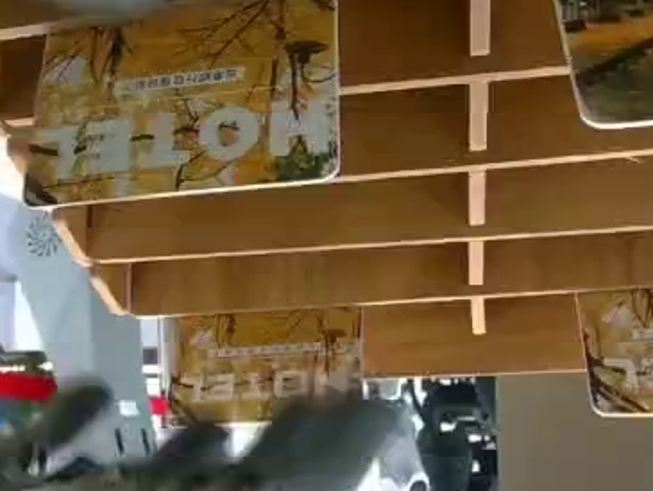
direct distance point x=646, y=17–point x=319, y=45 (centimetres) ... 4.9
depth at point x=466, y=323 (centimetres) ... 24.5
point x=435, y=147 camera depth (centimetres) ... 17.8
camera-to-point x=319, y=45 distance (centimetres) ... 13.4
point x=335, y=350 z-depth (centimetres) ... 21.6
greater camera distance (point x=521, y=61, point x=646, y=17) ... point x=521, y=61
